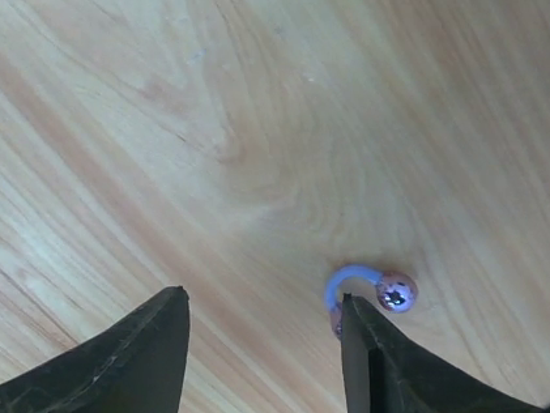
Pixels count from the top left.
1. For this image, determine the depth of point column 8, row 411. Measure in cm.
7.0 cm
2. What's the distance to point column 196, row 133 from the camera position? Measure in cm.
16.3 cm
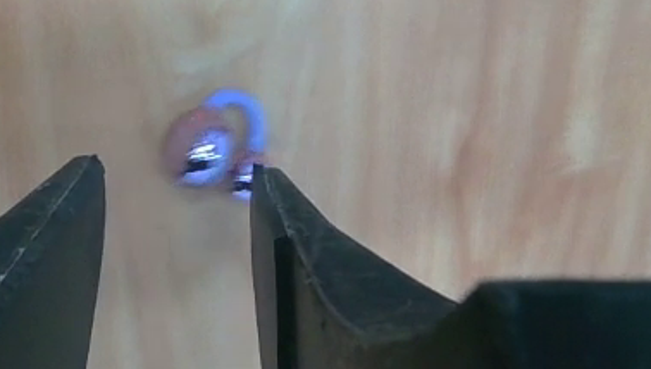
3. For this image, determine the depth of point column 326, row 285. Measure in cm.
8.6 cm
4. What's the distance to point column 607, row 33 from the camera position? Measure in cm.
22.9 cm
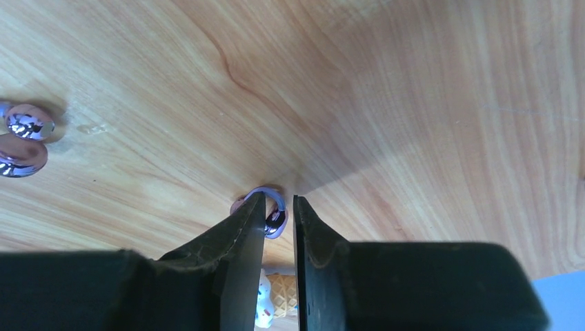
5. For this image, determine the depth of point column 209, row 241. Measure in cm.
8.6 cm
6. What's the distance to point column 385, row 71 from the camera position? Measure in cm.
10.3 cm
